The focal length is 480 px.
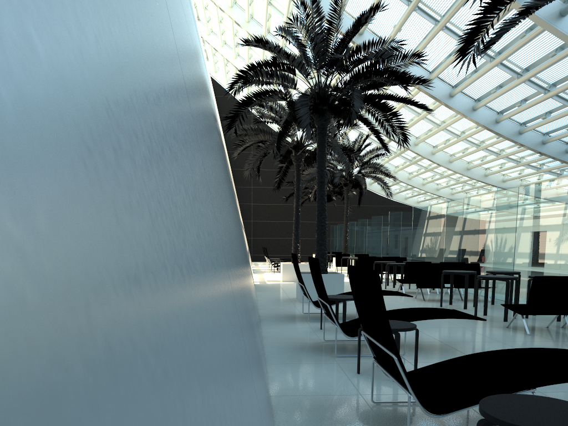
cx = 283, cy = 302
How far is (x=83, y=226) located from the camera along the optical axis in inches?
13.3

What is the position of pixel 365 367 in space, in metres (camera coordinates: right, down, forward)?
(0.87, 0.69, 5.20)

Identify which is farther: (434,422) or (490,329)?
(490,329)

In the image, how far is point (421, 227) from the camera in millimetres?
16689

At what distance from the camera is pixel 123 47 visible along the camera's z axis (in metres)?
0.67

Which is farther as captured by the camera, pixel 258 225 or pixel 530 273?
pixel 258 225

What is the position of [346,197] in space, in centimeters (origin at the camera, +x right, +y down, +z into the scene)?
(318, -531, 2442)

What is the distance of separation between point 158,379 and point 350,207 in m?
33.7

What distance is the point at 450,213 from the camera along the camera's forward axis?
45.3 ft

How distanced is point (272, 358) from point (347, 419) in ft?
6.64

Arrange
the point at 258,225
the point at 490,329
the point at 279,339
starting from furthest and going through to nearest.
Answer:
the point at 258,225, the point at 490,329, the point at 279,339

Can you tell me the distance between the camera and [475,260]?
13.1m

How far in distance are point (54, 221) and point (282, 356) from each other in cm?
541

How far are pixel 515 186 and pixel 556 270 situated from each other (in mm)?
16087

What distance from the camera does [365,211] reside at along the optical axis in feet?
118

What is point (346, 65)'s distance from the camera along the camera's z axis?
10.2m

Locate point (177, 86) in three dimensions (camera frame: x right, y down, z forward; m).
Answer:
(-0.33, -0.66, 1.47)

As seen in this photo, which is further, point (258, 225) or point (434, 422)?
point (258, 225)

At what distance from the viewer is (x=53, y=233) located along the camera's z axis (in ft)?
0.93

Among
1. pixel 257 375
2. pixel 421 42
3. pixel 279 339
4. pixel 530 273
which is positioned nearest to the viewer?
pixel 257 375

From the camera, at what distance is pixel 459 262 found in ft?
42.5

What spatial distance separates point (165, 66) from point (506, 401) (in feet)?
7.31

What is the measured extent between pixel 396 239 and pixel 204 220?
62.1ft
